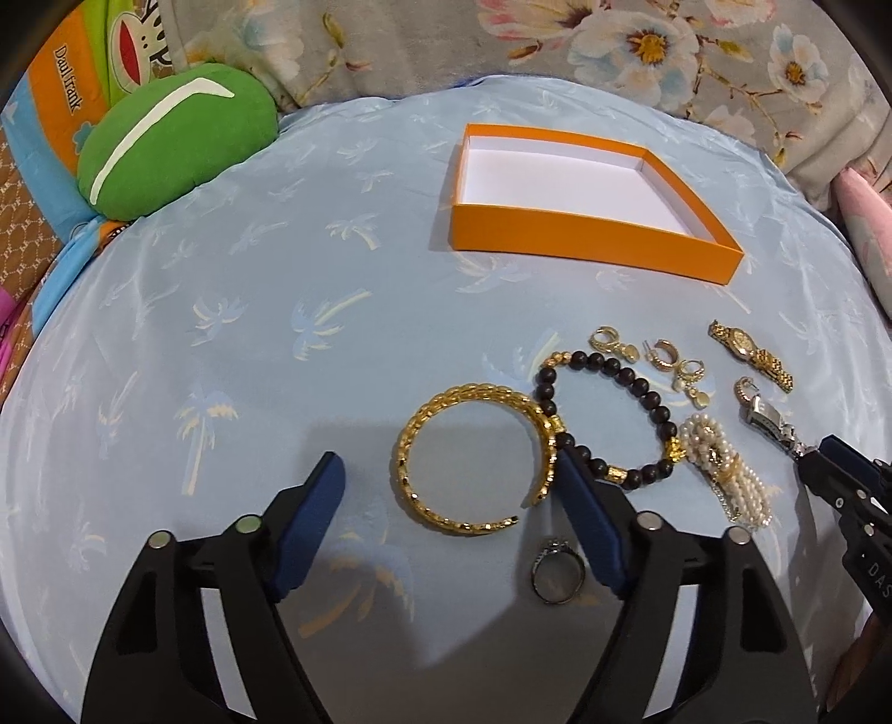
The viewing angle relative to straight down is 37°.
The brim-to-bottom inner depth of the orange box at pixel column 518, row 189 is 3 centimetres.
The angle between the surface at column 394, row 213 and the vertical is 90°.
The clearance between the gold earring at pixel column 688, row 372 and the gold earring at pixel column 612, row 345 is 2 centimetres.
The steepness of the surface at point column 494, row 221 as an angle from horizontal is 90°.
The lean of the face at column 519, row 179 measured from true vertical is 88°.
